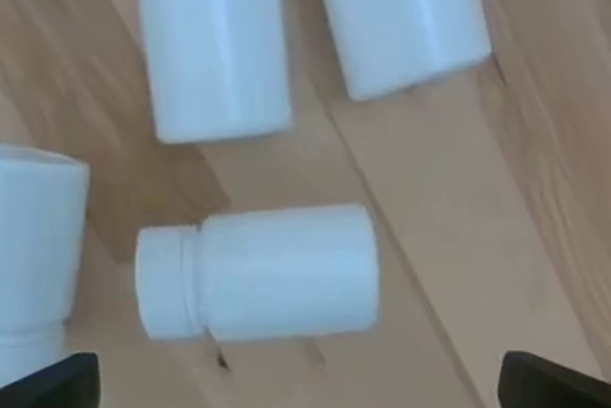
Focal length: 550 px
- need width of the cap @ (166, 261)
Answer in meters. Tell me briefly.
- It measures about 0.018 metres.
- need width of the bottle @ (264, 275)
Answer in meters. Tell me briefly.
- It measures about 0.038 metres.
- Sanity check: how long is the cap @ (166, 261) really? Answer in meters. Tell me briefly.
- around 0.034 metres
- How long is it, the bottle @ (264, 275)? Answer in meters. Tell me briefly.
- close to 0.070 metres
